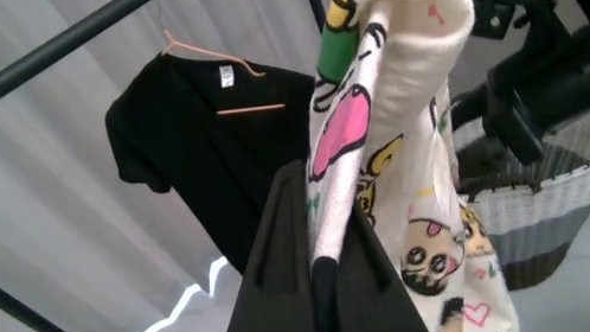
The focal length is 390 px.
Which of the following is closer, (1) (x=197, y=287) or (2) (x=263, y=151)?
(2) (x=263, y=151)

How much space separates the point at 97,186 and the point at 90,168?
0.212ft

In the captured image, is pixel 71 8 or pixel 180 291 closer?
pixel 71 8

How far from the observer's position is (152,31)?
106.1 cm

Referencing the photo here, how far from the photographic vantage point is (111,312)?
1.339m

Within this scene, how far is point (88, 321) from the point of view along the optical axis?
1268mm

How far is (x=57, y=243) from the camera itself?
110.4 cm

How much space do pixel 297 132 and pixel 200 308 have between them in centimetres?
111.3

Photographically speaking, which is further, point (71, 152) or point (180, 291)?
point (180, 291)

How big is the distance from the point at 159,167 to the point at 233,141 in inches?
6.56

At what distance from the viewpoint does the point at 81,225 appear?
3.723 feet

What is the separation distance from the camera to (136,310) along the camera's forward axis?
1409 millimetres

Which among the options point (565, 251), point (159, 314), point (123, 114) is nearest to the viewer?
point (123, 114)

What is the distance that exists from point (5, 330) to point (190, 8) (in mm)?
1112

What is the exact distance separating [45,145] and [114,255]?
448mm

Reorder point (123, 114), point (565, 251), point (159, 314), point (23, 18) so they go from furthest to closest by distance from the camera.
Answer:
point (159, 314) > point (565, 251) > point (23, 18) > point (123, 114)

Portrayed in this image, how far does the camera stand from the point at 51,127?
0.987m

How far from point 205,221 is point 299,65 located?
853 millimetres

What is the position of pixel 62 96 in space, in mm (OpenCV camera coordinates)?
(-614, -183, 981)

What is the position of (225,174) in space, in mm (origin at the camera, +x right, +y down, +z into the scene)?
(-130, 17, 709)

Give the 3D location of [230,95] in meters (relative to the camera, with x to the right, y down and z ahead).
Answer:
(-0.104, -0.111, 0.612)

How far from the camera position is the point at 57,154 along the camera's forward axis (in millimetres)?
1020

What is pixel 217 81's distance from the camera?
601mm
